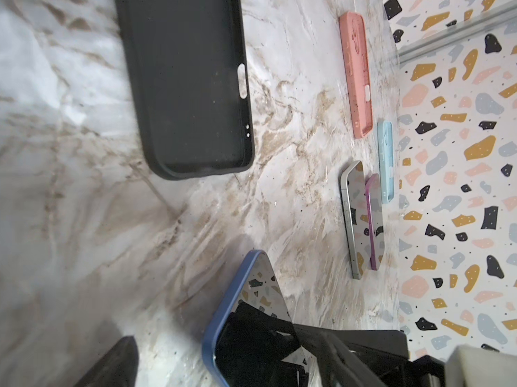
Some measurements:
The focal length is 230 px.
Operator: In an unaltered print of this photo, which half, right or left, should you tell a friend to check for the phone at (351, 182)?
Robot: Right
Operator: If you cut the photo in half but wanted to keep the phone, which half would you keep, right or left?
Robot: Right
